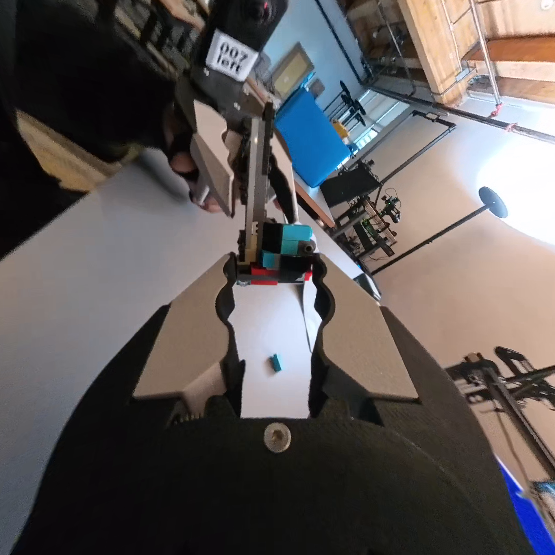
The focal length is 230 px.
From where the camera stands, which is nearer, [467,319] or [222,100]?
[222,100]

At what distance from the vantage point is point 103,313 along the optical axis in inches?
6.07

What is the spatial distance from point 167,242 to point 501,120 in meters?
4.54

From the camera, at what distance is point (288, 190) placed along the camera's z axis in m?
0.19

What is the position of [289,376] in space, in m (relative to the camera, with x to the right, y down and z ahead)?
(0.014, 0.110, 0.259)

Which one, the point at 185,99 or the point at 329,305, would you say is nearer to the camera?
the point at 329,305

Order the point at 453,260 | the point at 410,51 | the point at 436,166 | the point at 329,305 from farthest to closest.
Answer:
the point at 410,51 > the point at 436,166 > the point at 453,260 > the point at 329,305

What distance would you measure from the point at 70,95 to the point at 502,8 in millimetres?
5140

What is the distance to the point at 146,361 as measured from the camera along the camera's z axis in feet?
0.23

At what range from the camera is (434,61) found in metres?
3.63

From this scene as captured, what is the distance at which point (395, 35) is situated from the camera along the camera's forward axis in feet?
14.74

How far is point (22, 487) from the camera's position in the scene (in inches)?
3.81

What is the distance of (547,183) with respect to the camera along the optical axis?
7.966 feet

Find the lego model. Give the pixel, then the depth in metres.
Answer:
(276, 261), 0.131 metres

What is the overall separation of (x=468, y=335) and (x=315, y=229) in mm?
2479

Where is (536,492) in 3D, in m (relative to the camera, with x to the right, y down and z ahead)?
(0.976, 0.809, 0.878)

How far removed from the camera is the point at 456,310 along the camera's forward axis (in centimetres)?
247.6

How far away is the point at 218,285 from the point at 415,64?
666.7 cm
